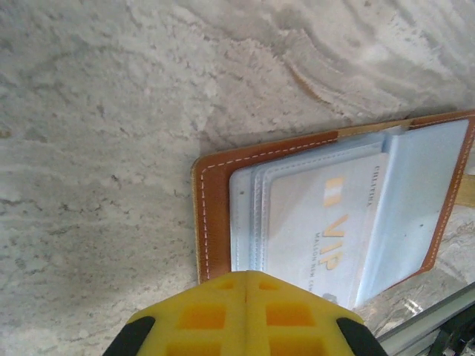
How far must you still advance to be level with the whitish credit card located at [326, 222]? Give it in cm. Leave out the unit. 2.5
Relative to the gripper, how far over to the left or right is the whitish credit card located at [326, 222]? Give it in cm. right: 3.1
